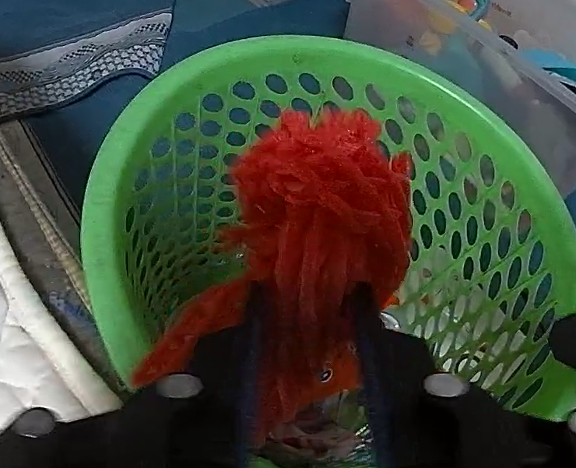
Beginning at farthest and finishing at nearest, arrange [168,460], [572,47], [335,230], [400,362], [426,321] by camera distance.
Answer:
[572,47] → [426,321] → [335,230] → [400,362] → [168,460]

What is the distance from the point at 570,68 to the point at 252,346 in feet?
2.40

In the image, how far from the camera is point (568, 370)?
0.675 ft

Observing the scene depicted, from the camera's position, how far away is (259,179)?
0.12 metres

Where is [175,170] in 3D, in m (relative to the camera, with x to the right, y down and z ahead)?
(-0.065, -0.036, 0.270)

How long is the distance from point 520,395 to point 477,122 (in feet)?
0.57

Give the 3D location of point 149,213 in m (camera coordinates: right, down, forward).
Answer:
(-0.075, -0.010, 0.253)

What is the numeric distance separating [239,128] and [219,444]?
251 mm

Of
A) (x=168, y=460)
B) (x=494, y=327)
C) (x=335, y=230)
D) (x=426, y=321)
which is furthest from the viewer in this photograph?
(x=426, y=321)

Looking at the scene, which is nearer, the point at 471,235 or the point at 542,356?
the point at 542,356

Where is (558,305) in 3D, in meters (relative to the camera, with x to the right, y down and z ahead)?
(0.155, 0.045, 0.244)

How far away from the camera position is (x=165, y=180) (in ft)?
0.85

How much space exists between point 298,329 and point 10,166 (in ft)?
0.59

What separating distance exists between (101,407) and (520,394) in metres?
0.21

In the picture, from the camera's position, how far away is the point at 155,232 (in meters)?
0.27

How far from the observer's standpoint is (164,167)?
252 millimetres

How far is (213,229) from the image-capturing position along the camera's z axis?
1.228ft

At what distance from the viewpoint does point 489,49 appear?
47.1cm

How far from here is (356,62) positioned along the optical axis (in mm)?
291

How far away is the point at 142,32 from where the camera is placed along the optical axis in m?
0.71

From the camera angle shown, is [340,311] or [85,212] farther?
[85,212]

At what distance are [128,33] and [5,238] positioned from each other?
63.6cm
